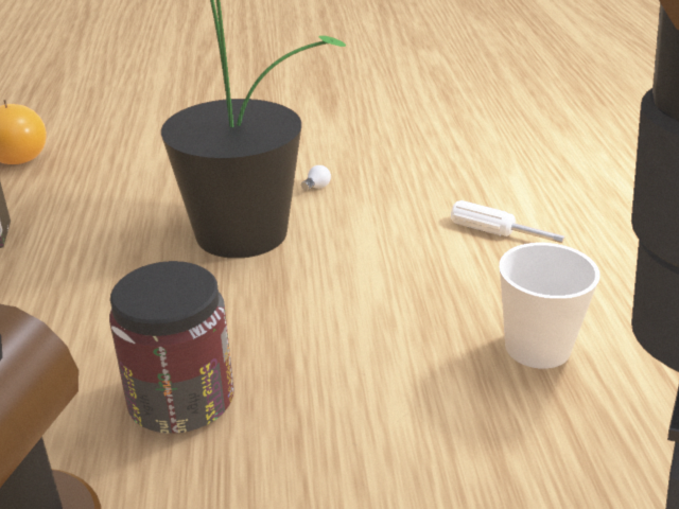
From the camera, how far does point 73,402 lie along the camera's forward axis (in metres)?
0.716

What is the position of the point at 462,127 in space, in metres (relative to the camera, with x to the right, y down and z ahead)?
(0.166, -0.172, 1.157)

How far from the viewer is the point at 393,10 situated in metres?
1.592

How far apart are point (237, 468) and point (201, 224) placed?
1.001 feet

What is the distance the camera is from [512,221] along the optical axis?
91.3 centimetres

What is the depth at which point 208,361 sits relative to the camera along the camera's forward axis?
0.655m

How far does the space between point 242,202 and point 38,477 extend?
1.252ft

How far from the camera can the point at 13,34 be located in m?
1.501

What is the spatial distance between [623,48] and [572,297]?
86.1 centimetres

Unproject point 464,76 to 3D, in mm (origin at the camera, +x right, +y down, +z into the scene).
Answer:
(192, -273, 1310)

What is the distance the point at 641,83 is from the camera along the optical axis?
1.280 m

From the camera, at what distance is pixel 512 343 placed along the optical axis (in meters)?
0.742

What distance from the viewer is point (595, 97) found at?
123.9cm

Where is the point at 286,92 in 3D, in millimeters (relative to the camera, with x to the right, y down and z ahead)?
(-78, -240, 1266)

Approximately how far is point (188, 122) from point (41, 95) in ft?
1.624

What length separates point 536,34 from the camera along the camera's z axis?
1.469m
